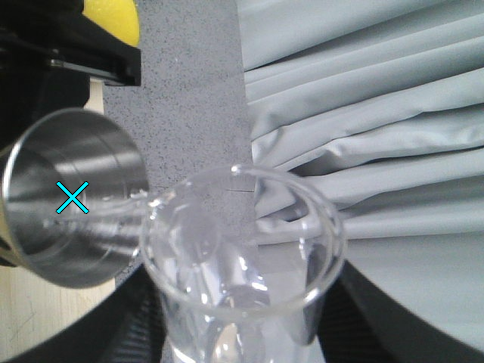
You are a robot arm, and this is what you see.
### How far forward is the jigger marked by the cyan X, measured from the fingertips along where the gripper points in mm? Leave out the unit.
11

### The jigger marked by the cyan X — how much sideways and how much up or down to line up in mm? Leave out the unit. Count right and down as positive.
(-55, -22)

